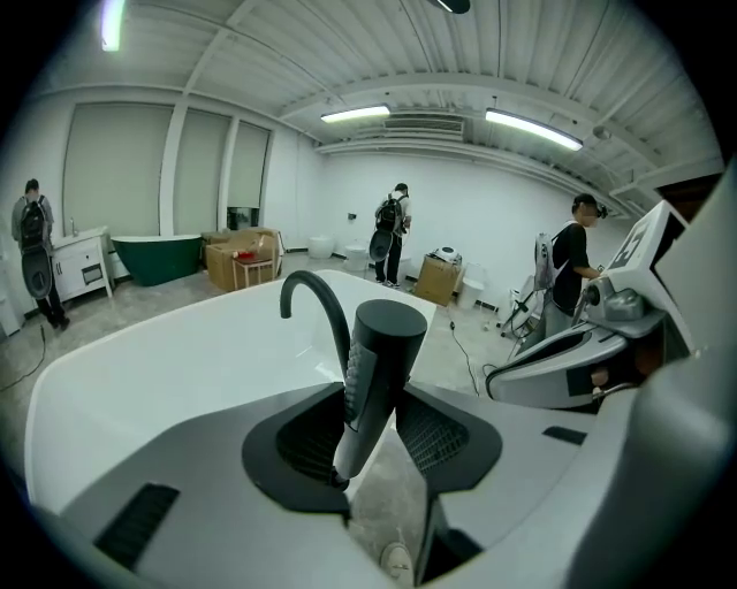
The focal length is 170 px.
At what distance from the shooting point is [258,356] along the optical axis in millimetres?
745

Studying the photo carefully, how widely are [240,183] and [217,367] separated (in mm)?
3449

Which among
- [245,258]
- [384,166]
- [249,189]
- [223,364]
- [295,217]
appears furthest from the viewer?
[295,217]

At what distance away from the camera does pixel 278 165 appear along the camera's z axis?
279.6 centimetres

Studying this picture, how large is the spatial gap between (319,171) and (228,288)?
3.61m

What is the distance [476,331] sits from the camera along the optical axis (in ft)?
6.66

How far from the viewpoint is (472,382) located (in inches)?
47.67

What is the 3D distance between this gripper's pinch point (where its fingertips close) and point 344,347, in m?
0.14

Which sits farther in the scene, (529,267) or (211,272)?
(529,267)

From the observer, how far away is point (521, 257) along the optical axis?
97.84 inches

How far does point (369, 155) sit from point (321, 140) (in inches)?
45.97

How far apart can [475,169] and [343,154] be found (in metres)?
2.90

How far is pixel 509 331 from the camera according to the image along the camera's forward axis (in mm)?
2029

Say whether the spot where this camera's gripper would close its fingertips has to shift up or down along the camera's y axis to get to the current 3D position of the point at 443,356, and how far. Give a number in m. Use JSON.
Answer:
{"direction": "down", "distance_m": 0.515}

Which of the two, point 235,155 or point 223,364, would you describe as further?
point 235,155

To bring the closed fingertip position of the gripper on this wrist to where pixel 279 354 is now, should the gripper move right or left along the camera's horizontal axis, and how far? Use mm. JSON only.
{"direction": "left", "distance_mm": 490}

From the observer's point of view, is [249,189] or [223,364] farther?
[249,189]

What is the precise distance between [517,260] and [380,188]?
9.958 feet

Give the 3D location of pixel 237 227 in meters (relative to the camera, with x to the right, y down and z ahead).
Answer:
(-2.511, -1.309, 2.758)

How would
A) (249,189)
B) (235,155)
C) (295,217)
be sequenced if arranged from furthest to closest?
(295,217), (249,189), (235,155)

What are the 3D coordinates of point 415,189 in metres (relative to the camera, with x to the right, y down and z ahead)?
(0.913, -2.077, 3.034)

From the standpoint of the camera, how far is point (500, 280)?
2778 mm

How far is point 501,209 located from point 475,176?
76.2cm

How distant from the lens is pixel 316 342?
42.41 inches

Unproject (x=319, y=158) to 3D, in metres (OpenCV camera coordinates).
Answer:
(-1.189, -3.344, 3.506)

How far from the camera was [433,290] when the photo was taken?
2656 millimetres

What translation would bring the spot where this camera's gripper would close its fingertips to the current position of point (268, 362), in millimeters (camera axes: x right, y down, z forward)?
(-523, 300, 685)
